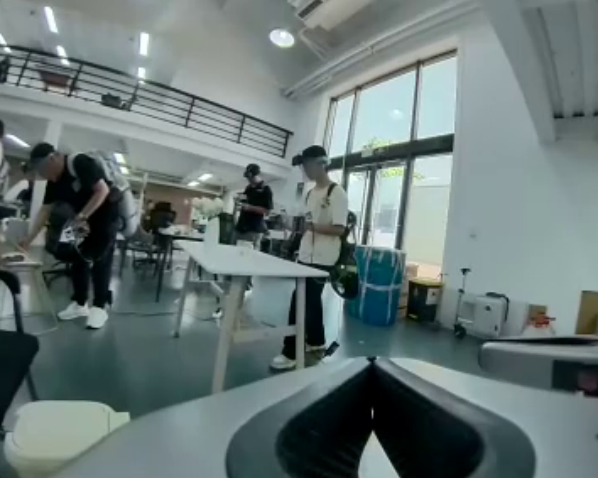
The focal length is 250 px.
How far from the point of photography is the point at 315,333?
193.5cm

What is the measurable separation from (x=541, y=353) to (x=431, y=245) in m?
3.638

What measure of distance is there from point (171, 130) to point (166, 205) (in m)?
1.670

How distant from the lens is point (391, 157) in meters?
3.997

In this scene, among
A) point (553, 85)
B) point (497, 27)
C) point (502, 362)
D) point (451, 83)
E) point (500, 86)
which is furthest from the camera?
point (451, 83)

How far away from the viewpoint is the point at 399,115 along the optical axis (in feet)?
13.155

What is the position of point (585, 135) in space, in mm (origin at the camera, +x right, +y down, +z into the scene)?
(2869, -1105, 1468)

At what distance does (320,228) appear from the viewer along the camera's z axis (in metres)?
1.809

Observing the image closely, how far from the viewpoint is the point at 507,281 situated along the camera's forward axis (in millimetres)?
2198

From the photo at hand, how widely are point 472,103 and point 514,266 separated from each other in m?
2.228

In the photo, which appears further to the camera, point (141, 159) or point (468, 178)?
point (141, 159)

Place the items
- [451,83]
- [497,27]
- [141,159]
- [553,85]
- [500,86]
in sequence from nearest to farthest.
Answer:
[497,27] → [553,85] → [500,86] → [451,83] → [141,159]

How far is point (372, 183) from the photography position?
4.414m

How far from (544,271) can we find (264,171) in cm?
559.3

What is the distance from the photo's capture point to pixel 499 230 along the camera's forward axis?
7.628 ft

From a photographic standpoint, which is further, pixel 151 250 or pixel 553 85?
pixel 151 250

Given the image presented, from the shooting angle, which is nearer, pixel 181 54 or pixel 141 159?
pixel 181 54

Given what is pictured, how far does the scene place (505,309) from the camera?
186.7cm

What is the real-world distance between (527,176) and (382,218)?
2.386m

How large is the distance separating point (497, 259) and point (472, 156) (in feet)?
4.476

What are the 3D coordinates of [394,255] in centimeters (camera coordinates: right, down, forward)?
(103.7, 19.1, 265.0)

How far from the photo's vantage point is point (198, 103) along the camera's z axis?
202.03 inches

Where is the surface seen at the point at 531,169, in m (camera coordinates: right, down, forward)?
(2.530, -0.793, 2.024)
